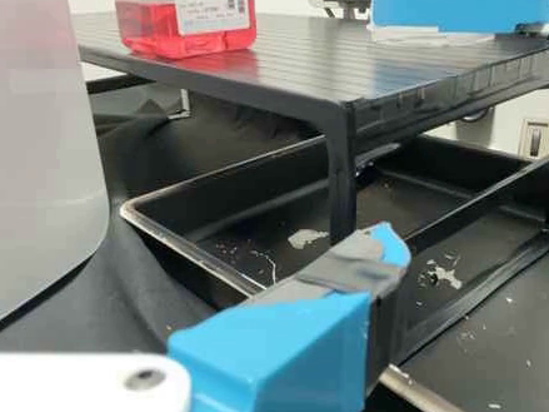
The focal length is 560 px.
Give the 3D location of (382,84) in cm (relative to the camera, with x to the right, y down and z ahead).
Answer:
(4.9, -5.6, 25.1)

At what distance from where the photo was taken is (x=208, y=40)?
1.163ft

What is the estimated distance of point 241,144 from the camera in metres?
0.666

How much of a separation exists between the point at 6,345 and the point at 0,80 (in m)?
0.154

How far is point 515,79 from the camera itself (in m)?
0.301

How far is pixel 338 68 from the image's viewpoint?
0.959 feet

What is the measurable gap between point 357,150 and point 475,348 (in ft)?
0.503

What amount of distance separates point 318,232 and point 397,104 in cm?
22.0

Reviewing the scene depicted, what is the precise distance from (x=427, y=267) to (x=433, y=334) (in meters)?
0.077

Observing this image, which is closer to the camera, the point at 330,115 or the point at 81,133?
the point at 330,115

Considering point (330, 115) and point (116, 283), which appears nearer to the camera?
point (330, 115)

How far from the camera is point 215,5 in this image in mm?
347

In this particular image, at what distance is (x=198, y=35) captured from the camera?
0.349 meters

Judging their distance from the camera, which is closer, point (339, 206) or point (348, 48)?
point (339, 206)

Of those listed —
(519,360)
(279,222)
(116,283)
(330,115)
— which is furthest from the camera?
(279,222)

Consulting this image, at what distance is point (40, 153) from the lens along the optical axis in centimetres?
36.3

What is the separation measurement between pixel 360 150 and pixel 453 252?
0.206 metres

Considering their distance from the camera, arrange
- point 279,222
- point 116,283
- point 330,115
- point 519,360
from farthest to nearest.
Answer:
1. point 279,222
2. point 116,283
3. point 519,360
4. point 330,115

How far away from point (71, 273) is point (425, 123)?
0.911 ft

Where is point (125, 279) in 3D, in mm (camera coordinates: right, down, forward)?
(-94, 46, 366)

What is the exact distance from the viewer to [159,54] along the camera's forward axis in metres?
0.356

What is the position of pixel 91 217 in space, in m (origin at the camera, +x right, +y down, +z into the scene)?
(-0.129, 0.008, 0.411)

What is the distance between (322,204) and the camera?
49.4cm
